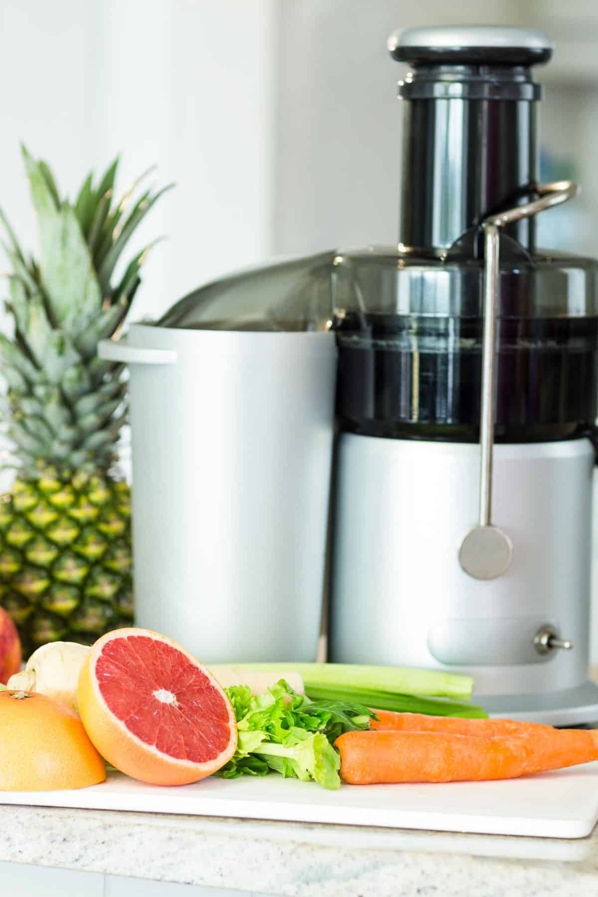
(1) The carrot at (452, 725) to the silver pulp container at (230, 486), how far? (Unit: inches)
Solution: 8.2 in
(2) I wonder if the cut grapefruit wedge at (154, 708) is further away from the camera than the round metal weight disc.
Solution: no
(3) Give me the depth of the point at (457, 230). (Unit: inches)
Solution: 45.4 in
